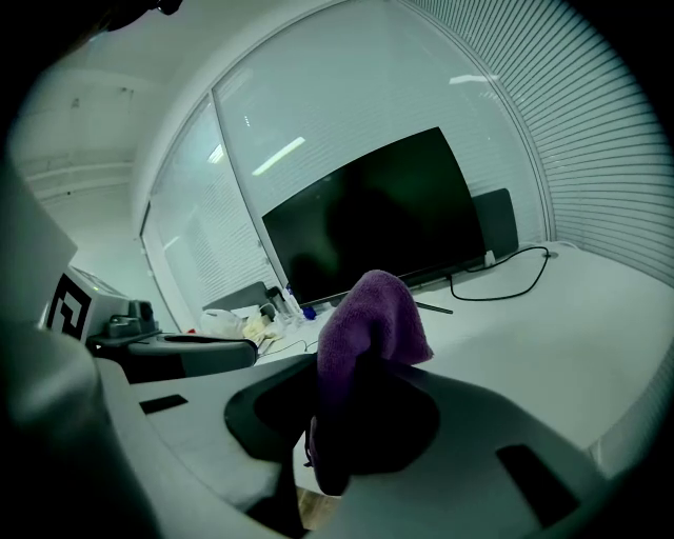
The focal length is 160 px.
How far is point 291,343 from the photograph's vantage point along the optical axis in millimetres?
567

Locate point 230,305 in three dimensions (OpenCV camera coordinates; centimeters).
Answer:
(-69.7, 20.8, 91.4)

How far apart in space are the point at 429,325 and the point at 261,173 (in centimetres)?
89.4

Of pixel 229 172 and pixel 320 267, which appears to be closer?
pixel 320 267

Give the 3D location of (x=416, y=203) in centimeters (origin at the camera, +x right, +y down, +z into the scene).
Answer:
(20.7, -18.4, 37.3)

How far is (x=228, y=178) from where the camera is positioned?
685 millimetres

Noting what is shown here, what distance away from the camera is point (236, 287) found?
0.88 meters

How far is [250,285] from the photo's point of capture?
2.627ft

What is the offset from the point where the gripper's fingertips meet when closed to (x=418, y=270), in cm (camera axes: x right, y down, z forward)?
(23.3, -6.4, 31.0)

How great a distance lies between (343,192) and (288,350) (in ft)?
1.82

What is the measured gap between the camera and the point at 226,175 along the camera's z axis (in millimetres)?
680

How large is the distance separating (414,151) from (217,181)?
38.76 inches

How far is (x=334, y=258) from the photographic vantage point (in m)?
0.49

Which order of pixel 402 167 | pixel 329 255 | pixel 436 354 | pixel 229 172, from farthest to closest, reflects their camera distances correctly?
pixel 229 172 > pixel 329 255 > pixel 402 167 > pixel 436 354

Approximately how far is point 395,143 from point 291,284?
0.55m

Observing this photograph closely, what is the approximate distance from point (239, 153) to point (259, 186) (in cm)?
25.5

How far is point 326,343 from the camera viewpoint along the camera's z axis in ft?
0.27

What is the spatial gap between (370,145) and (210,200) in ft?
3.05

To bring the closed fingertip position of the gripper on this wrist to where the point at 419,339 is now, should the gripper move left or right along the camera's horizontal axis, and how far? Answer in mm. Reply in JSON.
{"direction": "right", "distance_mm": 64}

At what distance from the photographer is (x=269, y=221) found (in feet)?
1.72

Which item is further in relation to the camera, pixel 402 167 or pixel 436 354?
pixel 402 167

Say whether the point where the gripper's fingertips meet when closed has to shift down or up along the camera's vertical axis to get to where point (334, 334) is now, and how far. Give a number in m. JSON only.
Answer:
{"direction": "up", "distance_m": 0.020}

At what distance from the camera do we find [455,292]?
17.16 inches

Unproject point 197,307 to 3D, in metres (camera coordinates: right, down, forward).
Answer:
(-1.256, 0.306, 1.146)

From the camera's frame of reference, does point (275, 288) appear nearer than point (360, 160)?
No

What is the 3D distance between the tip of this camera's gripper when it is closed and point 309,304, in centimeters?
47.2

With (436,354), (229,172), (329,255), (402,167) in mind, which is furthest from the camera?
(229,172)
